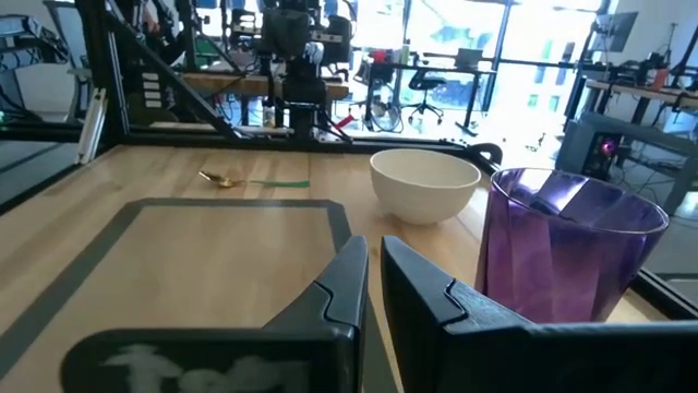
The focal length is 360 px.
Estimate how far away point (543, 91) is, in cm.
429.6
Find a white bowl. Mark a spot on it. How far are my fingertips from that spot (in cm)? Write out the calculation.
Where the fingertips would meet: pixel (381, 255), depth ≈ 10.9 cm
White bowl: pixel (410, 195), depth ≈ 44.8 cm
Forward = object depth − fingertip depth = 44.8 − 10.9 = 33.9 cm
Right of the fingertips ≈ 6.9 cm
Down from the fingertips ≈ -1.7 cm
Total distance = √(forward² + right² + down²) = √(33.9² + 6.9² + (-1.7)²) = 34.6 cm
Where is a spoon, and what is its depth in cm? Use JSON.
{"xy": [224, 181], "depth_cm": 56.2}
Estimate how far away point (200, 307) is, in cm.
31.3
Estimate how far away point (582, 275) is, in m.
0.18
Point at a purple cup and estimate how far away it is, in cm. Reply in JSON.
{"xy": [573, 234], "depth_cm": 17.0}
